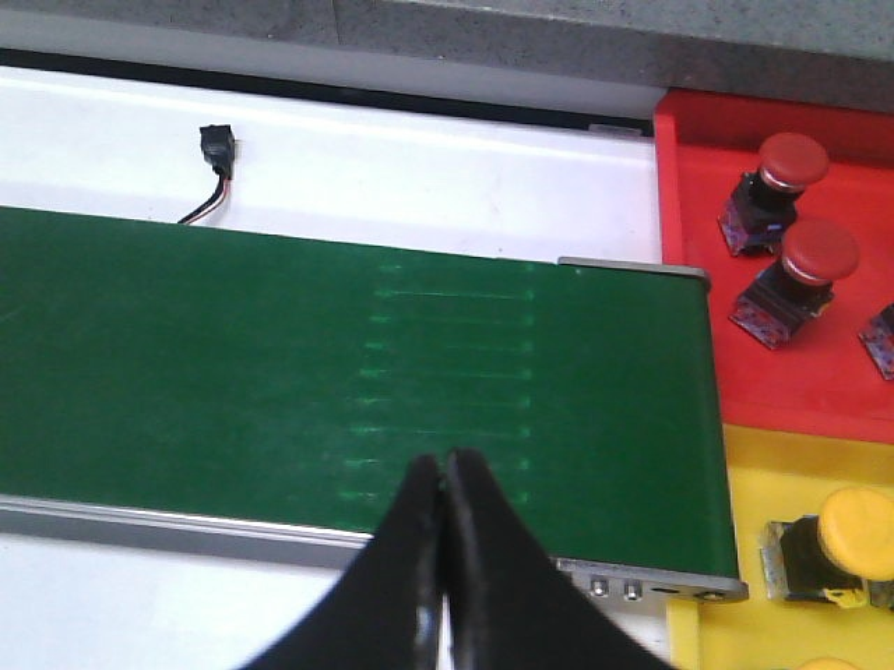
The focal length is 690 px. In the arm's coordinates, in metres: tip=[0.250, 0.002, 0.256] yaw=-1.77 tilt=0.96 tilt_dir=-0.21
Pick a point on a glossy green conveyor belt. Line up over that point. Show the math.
Glossy green conveyor belt: at (200, 370)
Where the gripper would land: (456, 665)
Error right in the picture ≈ -0.116 m
Error up in the picture ≈ 0.123 m
Picture right, in the arm's axes = (cos(yaw), sin(yaw)) = (cos(-1.77), sin(-1.77)) = (-0.198, -0.980)
Picture up, in the arm's axes = (-sin(yaw), cos(yaw)) = (0.980, -0.198)
Move = error right × picture right + error up × picture up = -0.116 × (-0.198, -0.980) + 0.123 × (0.980, -0.198) = (0.144, 0.089) m
Goal = tip + move = (0.250, 0.002) + (0.144, 0.089) = (0.394, 0.091) m
Distance to move = √(0.144² + 0.089²) = 0.169 m
Already lined up (within 0.02 m)? 0.169 ≥ 0.02, so no
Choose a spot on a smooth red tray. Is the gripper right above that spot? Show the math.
Smooth red tray: at (817, 384)
Where the gripper would land: (456, 665)
Error right in the picture ≈ 0.211 m
Error up in the picture ≈ 0.152 m
Picture right, in the arm's axes = (cos(yaw), sin(yaw)) = (cos(-1.77), sin(-1.77)) = (-0.198, -0.980)
Picture up, in the arm's axes = (-sin(yaw), cos(yaw)) = (0.980, -0.198)
Move = error right × picture right + error up × picture up = 0.211 × (-0.198, -0.980) + 0.152 × (0.980, -0.198) = (0.107, -0.237) m
Goal = tip + move = (0.250, 0.002) + (0.107, -0.237) = (0.357, -0.235) m
Distance to move = √(0.107² + (-0.237)²) = 0.260 m
Lined up (within 0.02 m)? 0.260 ≥ 0.02, so no
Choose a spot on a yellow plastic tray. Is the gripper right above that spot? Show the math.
Yellow plastic tray: at (784, 473)
Where the gripper would land: (456, 665)
Error right in the picture ≈ 0.176 m
Error up in the picture ≈ 0.098 m
Picture right, in the arm's axes = (cos(yaw), sin(yaw)) = (cos(-1.77), sin(-1.77)) = (-0.198, -0.980)
Picture up, in the arm's axes = (-sin(yaw), cos(yaw)) = (0.980, -0.198)
Move = error right × picture right + error up × picture up = 0.176 × (-0.198, -0.980) + 0.098 × (0.980, -0.198) = (0.061, -0.192) m
Goal = tip + move = (0.250, 0.002) + (0.061, -0.192) = (0.311, -0.190) m
Distance to move = √(0.061² + (-0.192)²) = 0.201 m
Lined up (within 0.02 m)? 0.201 ≥ 0.02, so no
